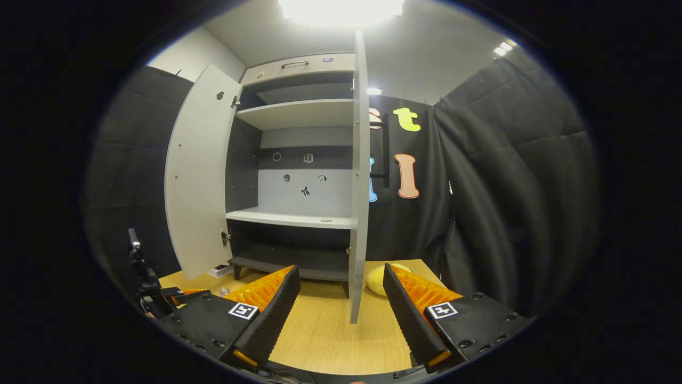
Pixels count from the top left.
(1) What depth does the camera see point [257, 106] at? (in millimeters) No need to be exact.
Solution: 597
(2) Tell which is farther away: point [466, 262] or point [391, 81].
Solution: point [391, 81]
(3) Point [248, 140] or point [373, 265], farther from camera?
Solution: point [373, 265]
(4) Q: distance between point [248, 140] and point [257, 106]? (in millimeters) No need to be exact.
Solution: 185
